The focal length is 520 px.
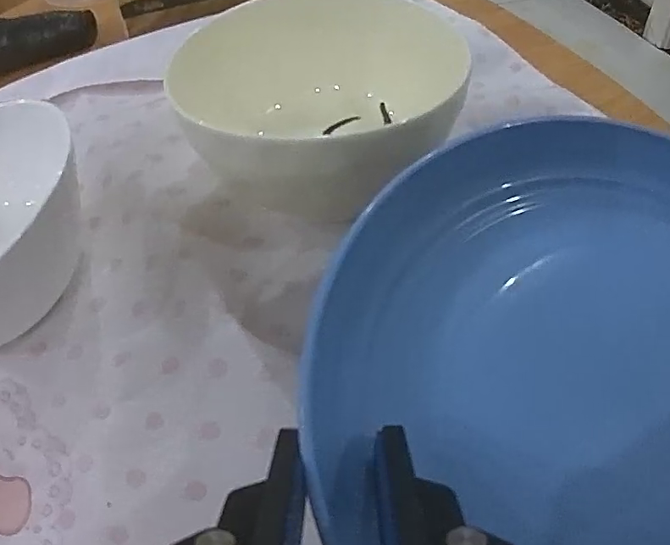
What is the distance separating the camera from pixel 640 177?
0.540ft

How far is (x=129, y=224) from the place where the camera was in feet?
0.733

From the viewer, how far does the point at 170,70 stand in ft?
0.615

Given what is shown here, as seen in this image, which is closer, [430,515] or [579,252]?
[430,515]

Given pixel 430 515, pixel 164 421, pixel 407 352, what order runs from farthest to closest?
pixel 164 421 > pixel 407 352 > pixel 430 515

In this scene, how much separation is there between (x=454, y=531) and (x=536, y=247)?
0.115 meters

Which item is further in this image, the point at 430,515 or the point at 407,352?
the point at 407,352

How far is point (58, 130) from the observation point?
0.600ft

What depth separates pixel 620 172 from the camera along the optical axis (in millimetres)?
166

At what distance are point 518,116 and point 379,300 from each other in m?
0.163

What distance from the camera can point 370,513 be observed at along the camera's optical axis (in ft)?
0.379

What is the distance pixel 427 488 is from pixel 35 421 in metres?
0.156

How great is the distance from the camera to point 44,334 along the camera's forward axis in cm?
19.3

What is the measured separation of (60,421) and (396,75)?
0.673 feet

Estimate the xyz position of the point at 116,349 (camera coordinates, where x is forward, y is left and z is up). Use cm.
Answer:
(18.8, 8.5, -2.9)

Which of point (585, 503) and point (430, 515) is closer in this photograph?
point (430, 515)

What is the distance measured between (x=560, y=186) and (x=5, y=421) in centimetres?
23.0

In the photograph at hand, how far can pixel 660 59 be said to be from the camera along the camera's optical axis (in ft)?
3.705

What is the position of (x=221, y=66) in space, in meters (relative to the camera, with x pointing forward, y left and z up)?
(0.211, 0.049, 0.090)

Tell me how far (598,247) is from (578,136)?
39 millimetres

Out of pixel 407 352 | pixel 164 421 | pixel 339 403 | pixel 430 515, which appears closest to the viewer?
pixel 430 515

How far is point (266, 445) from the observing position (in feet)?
0.539

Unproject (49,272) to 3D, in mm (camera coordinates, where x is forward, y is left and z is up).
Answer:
(173, 106, 1)
